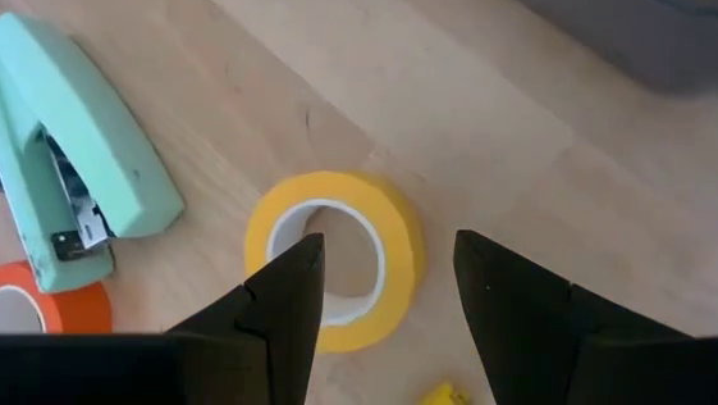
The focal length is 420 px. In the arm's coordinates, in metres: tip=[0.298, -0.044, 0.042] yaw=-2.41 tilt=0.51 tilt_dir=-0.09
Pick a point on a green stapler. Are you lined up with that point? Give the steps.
Green stapler: pixel (69, 160)
Where the gripper would land: (410, 234)
Error right in the image ≈ -0.141 m
Error up in the image ≈ 0.026 m
Image right, in the arm's axes = (cos(yaw), sin(yaw)) = (cos(-2.41), sin(-2.41)) = (-0.744, -0.668)
Image up, in the arm's axes = (-sin(yaw), cos(yaw)) = (0.668, -0.744)
Move = error right × image right + error up × image up = -0.141 × (-0.744, -0.668) + 0.026 × (0.668, -0.744) = (0.122, 0.075) m
Target = tip + move = (0.298, -0.044) + (0.122, 0.075) = (0.420, 0.031) m
Distance to move = √(0.122² + 0.075²) = 0.143 m
Lined up (within 0.02 m)? 0.143 ≥ 0.02, so no
